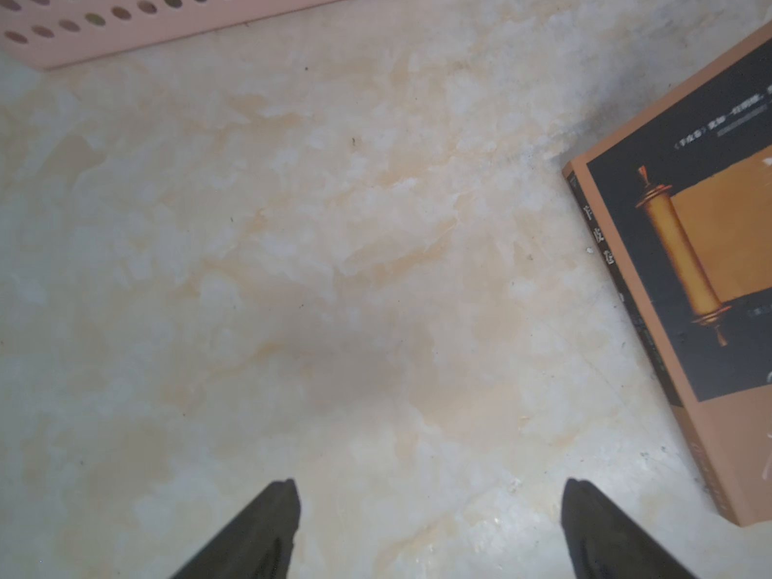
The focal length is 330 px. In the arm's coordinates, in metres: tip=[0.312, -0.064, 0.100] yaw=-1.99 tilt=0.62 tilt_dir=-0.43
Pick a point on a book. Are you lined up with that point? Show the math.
Book: at (724, 195)
Where the gripper would land, going straight down: (411, 413)
Offset right in the picture ≈ 0.140 m
Offset up in the picture ≈ 0.095 m
Picture right, in the arm's axes = (cos(yaw), sin(yaw)) = (cos(-1.99), sin(-1.99)) = (-0.407, -0.913)
Picture up, in the arm's axes = (-sin(yaw), cos(yaw)) = (0.913, -0.407)
Move = offset right × picture right + offset up × picture up = 0.140 × (-0.407, -0.913) + 0.095 × (0.913, -0.407) = (0.030, -0.166) m
Goal = tip + move = (0.312, -0.064) + (0.030, -0.166) = (0.342, -0.230) m
Length of the move = √(0.030² + (-0.166)²) = 0.169 m
Lined up (within 0.02 m)? 0.169 ≥ 0.02, so no
